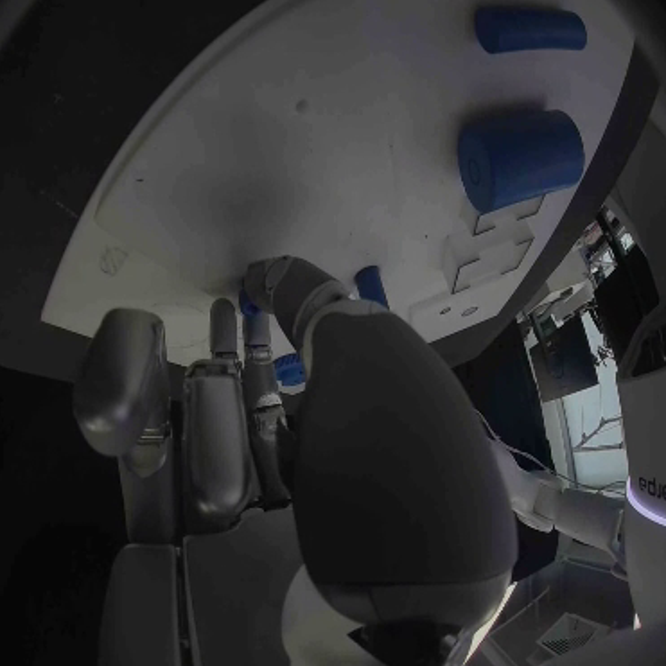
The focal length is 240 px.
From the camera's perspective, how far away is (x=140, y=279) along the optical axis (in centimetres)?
10.7

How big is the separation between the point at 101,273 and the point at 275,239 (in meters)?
0.10

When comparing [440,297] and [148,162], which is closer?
[148,162]

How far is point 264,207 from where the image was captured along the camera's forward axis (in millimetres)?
89

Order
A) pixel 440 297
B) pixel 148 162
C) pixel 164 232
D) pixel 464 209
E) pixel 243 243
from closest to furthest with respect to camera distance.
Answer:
1. pixel 148 162
2. pixel 164 232
3. pixel 243 243
4. pixel 464 209
5. pixel 440 297

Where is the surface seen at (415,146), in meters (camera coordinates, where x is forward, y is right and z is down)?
(0.097, 0.038, -0.068)

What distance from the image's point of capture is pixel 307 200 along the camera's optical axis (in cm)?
9.4

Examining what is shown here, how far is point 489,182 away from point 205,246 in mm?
121

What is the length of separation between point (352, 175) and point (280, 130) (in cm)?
3.3

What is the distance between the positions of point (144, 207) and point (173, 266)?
30 millimetres

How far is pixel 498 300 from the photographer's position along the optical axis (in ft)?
0.97

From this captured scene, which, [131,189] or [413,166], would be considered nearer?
[131,189]

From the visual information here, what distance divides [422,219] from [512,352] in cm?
161.4

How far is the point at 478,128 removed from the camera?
0.269 ft

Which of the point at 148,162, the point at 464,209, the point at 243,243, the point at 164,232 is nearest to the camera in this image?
the point at 148,162

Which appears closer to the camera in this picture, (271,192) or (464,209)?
(271,192)

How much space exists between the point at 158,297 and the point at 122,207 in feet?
0.23

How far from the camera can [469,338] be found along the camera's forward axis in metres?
0.46

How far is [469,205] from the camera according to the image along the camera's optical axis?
134mm

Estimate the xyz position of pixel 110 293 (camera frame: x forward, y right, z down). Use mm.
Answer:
(103, -127, -22)

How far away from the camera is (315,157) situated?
0.259 ft

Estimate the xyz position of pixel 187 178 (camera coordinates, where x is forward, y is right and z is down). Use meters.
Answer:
(0.067, -0.047, -0.043)

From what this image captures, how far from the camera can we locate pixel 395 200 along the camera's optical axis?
10.8cm
